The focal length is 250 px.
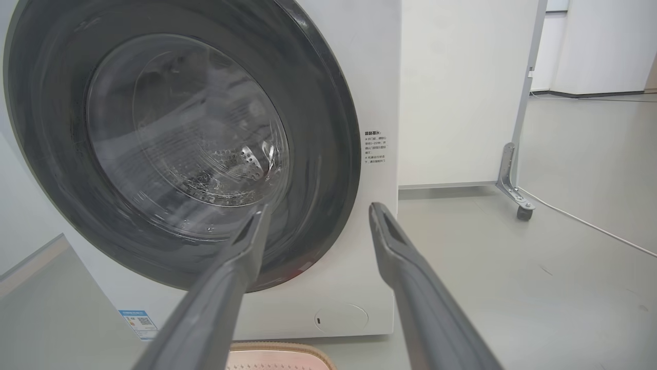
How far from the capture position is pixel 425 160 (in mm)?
1006

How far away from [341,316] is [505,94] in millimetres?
942

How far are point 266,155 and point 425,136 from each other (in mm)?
756

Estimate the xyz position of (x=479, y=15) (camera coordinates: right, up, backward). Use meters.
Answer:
(0.472, 0.593, -0.768)

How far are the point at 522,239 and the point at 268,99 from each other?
0.923 meters

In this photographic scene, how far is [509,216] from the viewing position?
0.959 meters

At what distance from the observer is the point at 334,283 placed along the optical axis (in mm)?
476

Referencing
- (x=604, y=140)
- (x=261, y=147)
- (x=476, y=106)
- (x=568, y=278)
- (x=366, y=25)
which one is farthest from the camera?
(x=604, y=140)

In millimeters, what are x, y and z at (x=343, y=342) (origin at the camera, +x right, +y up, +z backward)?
(34, -319, -579)

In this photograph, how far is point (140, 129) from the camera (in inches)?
14.98

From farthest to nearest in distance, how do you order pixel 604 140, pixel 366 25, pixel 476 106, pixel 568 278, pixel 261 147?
pixel 604 140 → pixel 476 106 → pixel 568 278 → pixel 261 147 → pixel 366 25

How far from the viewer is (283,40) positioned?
0.277m

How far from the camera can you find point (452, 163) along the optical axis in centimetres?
100.5

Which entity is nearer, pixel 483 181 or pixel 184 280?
pixel 184 280

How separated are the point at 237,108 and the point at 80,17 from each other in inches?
7.59

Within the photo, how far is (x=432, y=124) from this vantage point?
940 mm

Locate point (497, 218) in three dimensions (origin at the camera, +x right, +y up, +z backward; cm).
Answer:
(64.8, -5.3, -96.2)

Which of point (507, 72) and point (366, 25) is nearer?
point (366, 25)

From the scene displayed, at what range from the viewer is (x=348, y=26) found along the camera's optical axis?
29.3 cm

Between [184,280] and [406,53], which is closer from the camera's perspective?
[184,280]

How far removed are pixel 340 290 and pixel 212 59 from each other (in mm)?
419

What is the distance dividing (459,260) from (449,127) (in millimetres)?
493

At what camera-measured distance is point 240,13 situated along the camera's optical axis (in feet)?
0.870
